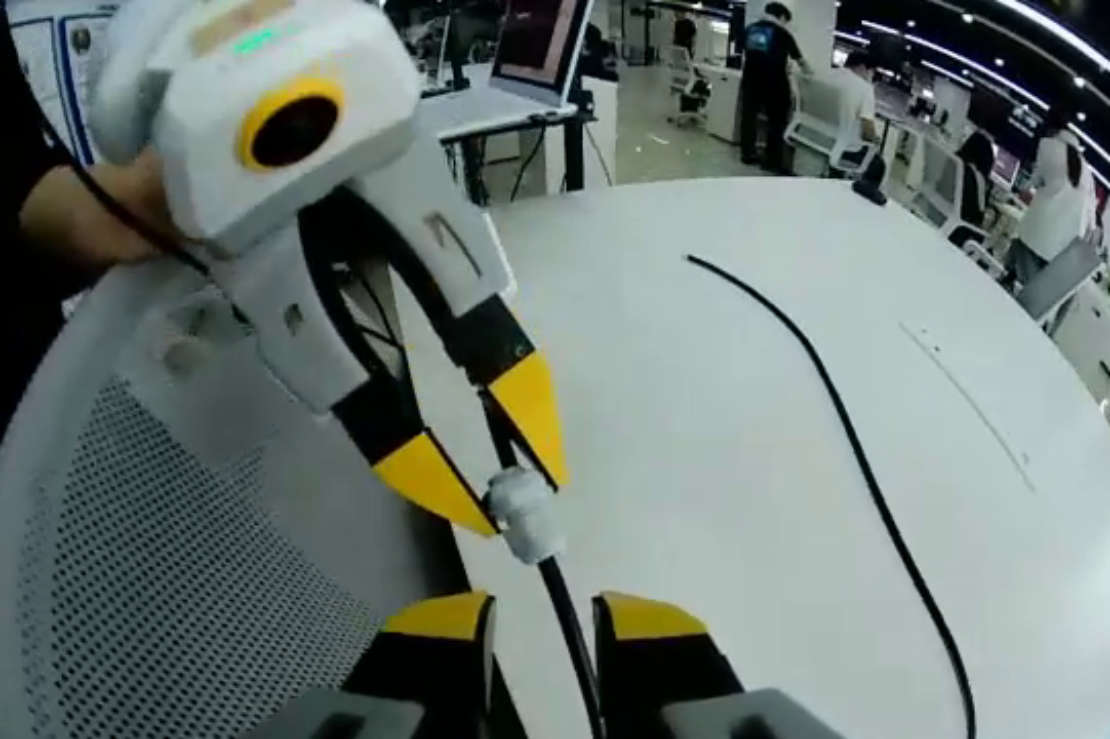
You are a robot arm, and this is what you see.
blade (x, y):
No blade in view
